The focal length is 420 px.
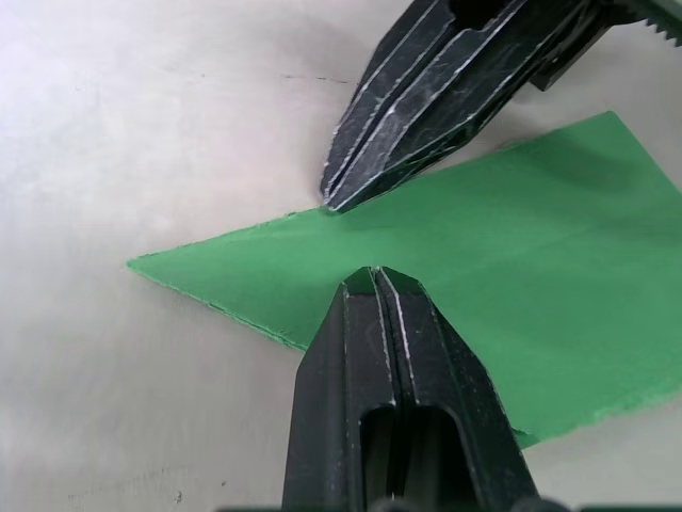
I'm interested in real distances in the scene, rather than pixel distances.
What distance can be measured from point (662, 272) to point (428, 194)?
0.07 meters

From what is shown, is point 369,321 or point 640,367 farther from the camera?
point 640,367

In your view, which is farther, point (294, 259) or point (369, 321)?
point (294, 259)

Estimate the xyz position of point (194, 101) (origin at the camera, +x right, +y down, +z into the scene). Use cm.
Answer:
(-4.5, -4.7, 12.8)

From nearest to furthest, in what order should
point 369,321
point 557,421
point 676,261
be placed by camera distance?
point 369,321
point 557,421
point 676,261

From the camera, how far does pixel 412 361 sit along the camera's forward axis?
6.3 cm

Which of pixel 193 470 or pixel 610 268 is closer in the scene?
pixel 193 470

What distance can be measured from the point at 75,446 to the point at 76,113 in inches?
3.70

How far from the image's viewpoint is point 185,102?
0.419 feet

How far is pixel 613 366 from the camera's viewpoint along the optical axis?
0.10 metres

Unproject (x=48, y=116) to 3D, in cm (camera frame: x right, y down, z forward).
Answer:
(-8.8, -4.1, 12.4)

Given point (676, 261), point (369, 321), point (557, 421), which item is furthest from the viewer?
point (676, 261)

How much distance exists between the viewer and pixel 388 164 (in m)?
0.10

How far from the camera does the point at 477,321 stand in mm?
102

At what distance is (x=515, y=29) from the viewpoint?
0.09 meters

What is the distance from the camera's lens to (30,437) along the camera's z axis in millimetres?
88

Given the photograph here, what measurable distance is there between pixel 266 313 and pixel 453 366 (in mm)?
50

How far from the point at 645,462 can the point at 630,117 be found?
10.2cm

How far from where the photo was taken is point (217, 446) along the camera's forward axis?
9.0 centimetres

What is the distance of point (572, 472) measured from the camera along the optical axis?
0.09m

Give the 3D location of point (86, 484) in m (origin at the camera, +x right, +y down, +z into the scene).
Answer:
(-0.053, 0.048, 0.086)

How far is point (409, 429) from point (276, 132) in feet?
0.30

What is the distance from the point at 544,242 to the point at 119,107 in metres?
0.13
